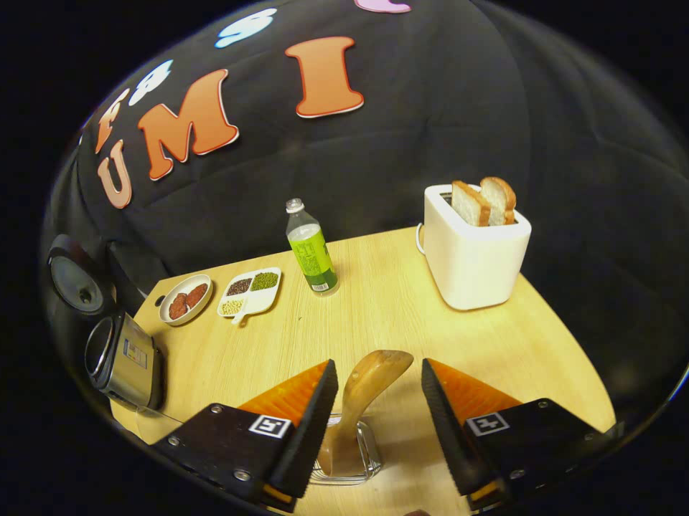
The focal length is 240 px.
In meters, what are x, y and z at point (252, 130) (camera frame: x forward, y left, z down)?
(0.471, 0.247, -0.365)

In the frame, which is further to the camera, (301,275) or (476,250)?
(301,275)

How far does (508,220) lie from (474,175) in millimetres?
389

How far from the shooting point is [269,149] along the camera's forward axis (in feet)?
1.66

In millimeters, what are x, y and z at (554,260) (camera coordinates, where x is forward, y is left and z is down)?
(482, -628, 5)

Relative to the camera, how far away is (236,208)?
0.60 meters

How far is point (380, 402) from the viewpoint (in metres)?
0.24

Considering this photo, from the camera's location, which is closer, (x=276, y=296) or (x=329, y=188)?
(x=276, y=296)

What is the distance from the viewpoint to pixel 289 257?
0.62m

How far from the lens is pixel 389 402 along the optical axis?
0.765 feet

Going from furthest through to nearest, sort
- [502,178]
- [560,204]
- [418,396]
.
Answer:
[502,178] > [560,204] > [418,396]

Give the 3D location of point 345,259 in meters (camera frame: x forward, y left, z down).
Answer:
(0.548, -0.002, 0.003)

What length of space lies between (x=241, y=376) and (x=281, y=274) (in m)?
0.30

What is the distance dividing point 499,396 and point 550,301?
749 millimetres

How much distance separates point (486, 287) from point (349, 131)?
0.49 meters

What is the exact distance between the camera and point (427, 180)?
1.824 ft

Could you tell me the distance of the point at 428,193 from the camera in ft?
1.24

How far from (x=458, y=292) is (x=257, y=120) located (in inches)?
24.40

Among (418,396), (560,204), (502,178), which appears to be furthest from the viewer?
(502,178)

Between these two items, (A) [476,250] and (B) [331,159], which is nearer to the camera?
(A) [476,250]

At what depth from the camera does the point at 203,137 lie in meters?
0.46

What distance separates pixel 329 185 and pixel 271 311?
373mm

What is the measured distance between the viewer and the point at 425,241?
1.485 ft
